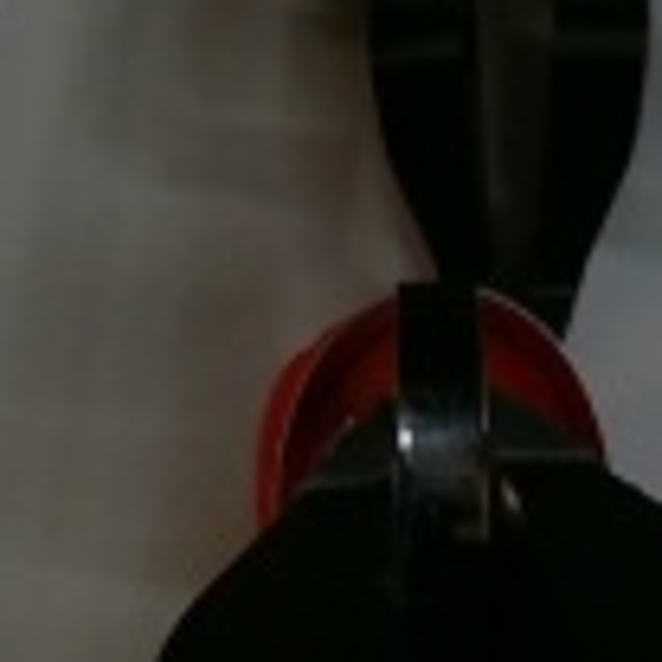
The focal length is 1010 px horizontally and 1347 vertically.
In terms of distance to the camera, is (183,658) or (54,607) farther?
(54,607)

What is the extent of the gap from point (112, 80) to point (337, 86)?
63 mm

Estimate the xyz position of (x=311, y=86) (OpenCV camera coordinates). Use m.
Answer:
(-0.005, -0.051, 0.281)

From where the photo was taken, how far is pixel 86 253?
27.4 cm

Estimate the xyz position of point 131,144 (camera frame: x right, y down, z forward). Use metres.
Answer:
(-0.055, -0.038, 0.279)

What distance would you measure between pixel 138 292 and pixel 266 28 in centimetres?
6.7

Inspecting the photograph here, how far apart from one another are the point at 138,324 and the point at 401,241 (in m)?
0.072

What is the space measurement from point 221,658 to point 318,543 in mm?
20

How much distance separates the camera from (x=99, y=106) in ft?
0.924

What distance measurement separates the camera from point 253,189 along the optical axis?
276 millimetres

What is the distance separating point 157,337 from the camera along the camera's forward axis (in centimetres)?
26.9

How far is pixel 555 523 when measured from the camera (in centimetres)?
9.9

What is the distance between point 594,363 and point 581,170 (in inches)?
1.83

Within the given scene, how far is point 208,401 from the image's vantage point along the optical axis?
10.47 inches

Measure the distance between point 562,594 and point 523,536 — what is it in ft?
0.039

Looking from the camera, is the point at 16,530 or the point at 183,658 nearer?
the point at 183,658

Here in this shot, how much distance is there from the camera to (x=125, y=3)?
0.287 meters

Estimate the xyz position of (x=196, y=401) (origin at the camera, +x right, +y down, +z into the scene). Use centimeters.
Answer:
(-3.5, 1.4, 26.6)

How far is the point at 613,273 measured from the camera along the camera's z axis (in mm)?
269

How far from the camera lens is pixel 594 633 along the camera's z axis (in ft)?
0.265
